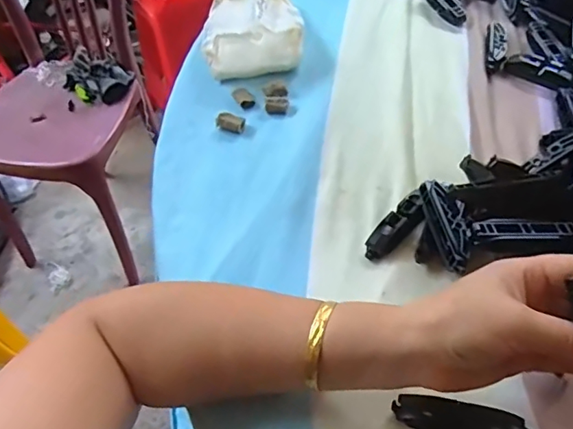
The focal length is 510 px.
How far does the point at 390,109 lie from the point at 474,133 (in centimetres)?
8.5

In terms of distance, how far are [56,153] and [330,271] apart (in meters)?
1.03

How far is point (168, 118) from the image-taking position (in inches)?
21.67

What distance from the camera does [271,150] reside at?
488 millimetres

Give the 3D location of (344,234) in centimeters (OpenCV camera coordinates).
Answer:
(4.8, 1.6, 41.3)

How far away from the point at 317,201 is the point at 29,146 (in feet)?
3.43

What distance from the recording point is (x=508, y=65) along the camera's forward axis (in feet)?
1.77

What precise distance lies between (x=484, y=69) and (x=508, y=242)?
0.838 ft

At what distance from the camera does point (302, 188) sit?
1.479 feet

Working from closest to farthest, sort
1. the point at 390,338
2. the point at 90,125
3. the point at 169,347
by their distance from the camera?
1. the point at 390,338
2. the point at 169,347
3. the point at 90,125

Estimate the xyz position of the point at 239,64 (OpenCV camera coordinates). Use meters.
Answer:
(-0.048, -0.156, 0.544)

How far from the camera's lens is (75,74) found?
127.1 cm

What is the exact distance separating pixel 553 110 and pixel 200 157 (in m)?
0.34

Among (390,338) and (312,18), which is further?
(312,18)

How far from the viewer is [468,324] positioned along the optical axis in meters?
0.26

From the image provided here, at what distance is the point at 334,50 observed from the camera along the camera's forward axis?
58.4 centimetres

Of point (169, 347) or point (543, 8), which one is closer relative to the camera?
point (169, 347)

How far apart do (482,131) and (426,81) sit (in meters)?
0.09

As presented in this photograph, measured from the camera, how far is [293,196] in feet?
1.46

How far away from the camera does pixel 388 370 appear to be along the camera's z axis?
0.27m

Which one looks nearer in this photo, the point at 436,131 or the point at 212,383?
the point at 212,383

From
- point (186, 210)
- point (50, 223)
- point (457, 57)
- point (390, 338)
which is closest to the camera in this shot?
point (390, 338)

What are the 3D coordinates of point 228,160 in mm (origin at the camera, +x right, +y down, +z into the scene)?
(-54, -51, 487)
